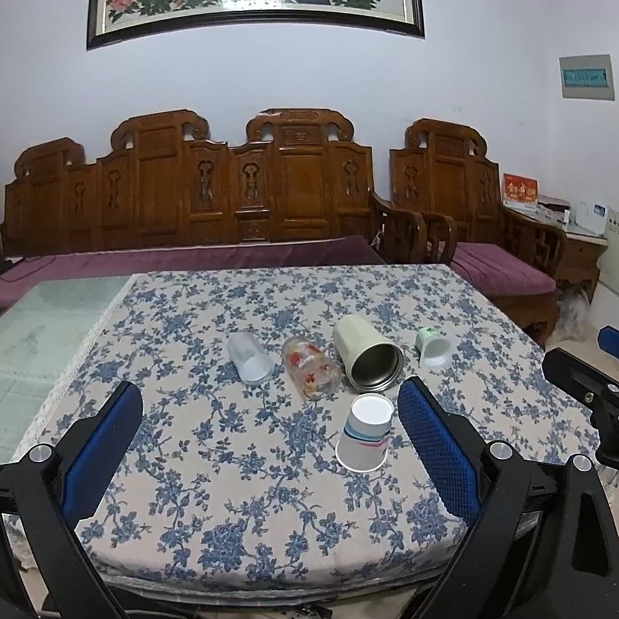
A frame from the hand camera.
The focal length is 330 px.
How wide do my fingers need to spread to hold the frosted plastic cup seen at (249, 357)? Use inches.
Just about 2.2 inches.
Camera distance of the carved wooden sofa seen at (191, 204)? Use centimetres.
I'd estimate 155.6 centimetres.
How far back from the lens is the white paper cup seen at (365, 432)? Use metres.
That's 0.341 metres.
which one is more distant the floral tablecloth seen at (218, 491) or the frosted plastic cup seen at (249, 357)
That's the frosted plastic cup.
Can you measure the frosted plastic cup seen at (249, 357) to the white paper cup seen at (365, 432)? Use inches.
I get 9.6 inches.
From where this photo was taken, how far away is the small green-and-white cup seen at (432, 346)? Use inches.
Close to 21.0 inches.
